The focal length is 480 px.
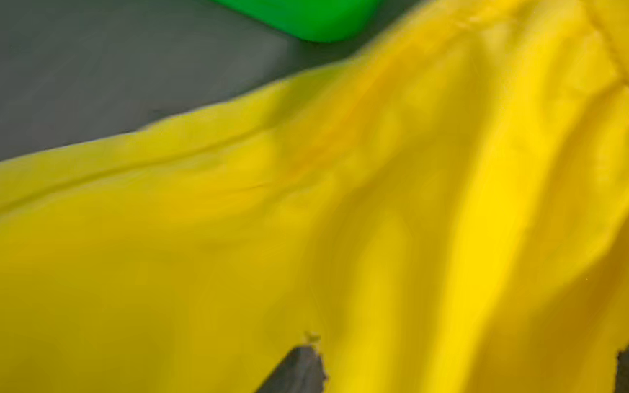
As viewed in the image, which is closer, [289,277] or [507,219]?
[507,219]

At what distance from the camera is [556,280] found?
0.590 feet

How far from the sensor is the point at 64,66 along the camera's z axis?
0.990ft

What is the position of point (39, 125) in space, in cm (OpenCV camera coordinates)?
(-12.9, -3.7, 28.8)

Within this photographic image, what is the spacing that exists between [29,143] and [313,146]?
141 millimetres

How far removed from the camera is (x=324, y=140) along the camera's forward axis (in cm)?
23.1

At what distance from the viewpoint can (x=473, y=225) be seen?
0.184 meters

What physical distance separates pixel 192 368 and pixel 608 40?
8.18 inches

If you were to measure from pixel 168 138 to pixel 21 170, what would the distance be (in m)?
0.055

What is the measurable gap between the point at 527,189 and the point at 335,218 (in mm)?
85

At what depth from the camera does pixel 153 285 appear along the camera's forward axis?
0.237m

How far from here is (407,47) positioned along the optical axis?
0.204m

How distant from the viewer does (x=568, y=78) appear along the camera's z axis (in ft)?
0.580

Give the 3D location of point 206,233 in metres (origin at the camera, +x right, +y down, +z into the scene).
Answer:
(-0.043, 0.013, 0.240)

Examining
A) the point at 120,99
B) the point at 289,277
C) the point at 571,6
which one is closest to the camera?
the point at 571,6

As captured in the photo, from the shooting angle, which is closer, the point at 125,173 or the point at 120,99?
the point at 125,173

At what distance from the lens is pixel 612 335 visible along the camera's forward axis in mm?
162

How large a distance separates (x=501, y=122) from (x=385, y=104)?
0.181ft

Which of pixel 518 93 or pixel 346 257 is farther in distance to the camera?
pixel 346 257

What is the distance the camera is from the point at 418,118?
0.667ft

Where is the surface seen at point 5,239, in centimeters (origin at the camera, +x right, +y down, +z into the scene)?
(-11.1, 1.1, 23.6)

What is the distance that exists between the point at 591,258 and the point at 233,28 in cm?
24.4

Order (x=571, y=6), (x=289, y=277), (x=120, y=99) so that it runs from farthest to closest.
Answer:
1. (x=120, y=99)
2. (x=289, y=277)
3. (x=571, y=6)
